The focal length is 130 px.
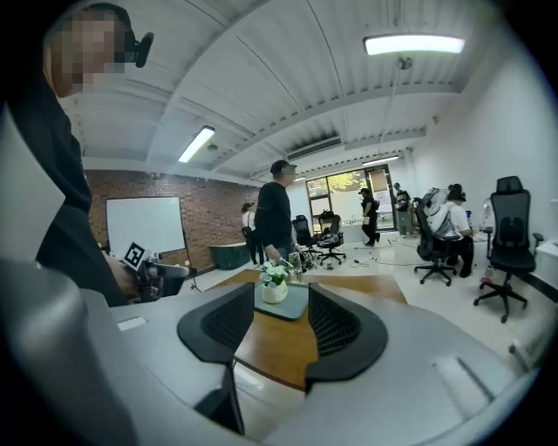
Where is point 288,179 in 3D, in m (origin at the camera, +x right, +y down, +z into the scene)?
(0.060, -0.395, 1.243)

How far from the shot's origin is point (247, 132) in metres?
2.38

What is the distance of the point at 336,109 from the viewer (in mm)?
1670

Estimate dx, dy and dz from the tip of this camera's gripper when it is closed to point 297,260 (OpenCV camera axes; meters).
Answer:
(0.091, 0.167, 0.574)

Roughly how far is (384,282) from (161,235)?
265.7 cm

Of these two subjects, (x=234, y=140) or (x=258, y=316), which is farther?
(x=234, y=140)

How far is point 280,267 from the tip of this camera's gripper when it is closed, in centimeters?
46.2

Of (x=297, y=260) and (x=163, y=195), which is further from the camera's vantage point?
(x=163, y=195)

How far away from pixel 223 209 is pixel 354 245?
4005 mm

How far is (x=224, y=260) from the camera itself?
9.974ft

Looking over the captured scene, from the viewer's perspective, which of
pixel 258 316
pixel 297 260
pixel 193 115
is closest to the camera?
pixel 258 316

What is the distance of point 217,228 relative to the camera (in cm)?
344.7

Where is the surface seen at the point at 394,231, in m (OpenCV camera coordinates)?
(4.284, 0.442, 4.109)

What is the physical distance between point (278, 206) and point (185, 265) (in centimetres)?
287.2

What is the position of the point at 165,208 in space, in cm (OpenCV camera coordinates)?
(-190.5, -18.1, 173.3)

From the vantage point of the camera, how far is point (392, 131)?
246.0 centimetres

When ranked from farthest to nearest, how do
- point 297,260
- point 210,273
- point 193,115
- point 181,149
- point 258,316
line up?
point 210,273 → point 181,149 → point 193,115 → point 297,260 → point 258,316

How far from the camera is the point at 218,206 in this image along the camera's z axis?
355.1 centimetres

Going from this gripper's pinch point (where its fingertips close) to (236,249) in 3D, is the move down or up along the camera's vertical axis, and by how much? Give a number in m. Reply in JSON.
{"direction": "down", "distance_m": 0.703}

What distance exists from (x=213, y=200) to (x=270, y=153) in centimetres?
208.6

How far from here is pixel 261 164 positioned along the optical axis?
4034 mm

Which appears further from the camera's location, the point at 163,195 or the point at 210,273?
the point at 210,273

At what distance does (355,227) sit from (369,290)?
12.697ft

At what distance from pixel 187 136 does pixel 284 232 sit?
2651 millimetres

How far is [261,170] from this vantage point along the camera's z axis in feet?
14.59

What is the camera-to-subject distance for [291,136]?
2.75 metres

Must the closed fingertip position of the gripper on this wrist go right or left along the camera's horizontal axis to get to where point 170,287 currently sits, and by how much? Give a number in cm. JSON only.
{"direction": "left", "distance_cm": 28.7}
